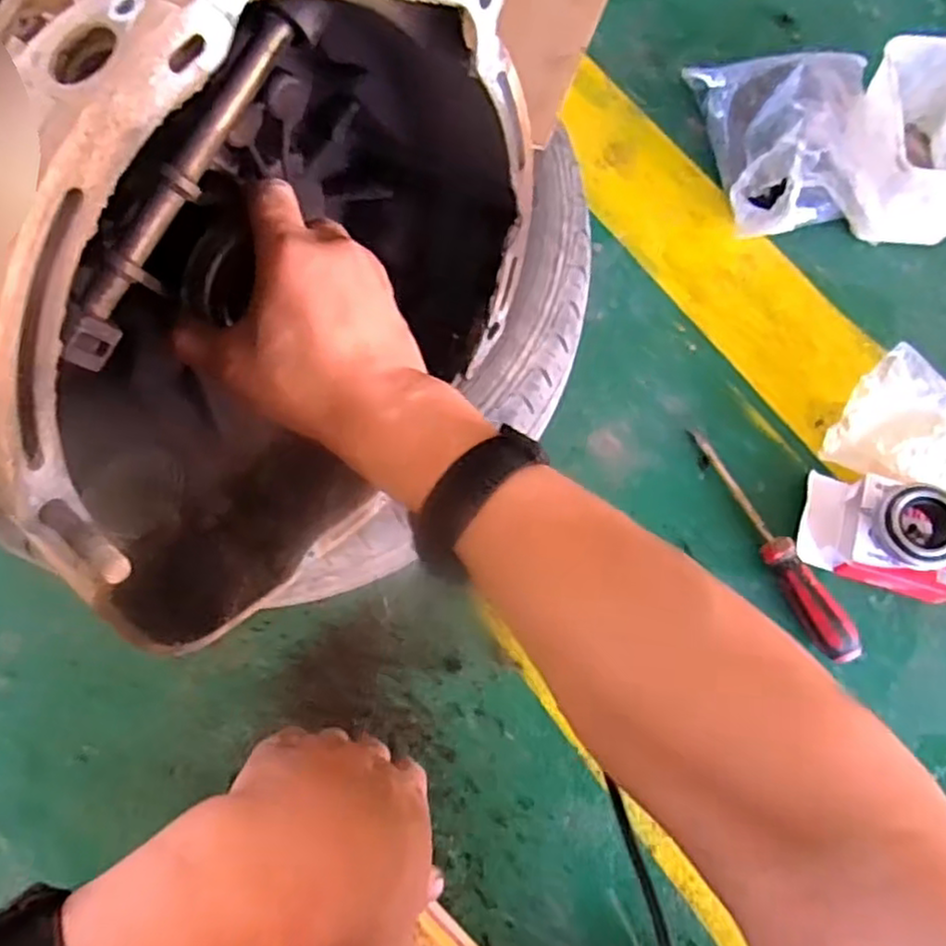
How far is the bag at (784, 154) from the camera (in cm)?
69.5
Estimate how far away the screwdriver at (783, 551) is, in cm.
59.9
